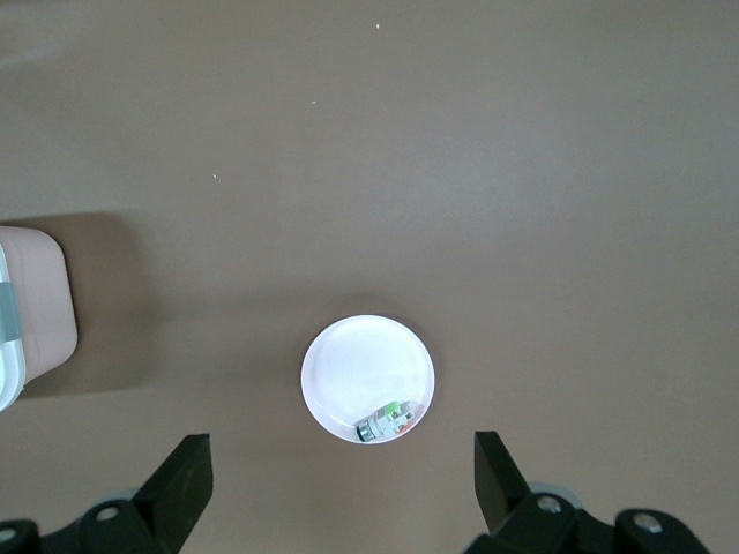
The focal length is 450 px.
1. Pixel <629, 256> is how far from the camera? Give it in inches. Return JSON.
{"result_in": 23.7}
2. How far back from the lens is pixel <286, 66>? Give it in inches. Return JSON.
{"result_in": 23.1}
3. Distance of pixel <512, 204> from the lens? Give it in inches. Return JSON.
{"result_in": 23.6}
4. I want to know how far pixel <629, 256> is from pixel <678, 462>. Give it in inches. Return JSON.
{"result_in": 12.1}
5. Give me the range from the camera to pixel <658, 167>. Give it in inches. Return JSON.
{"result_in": 23.1}
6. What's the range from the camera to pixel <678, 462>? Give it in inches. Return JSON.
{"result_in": 24.9}
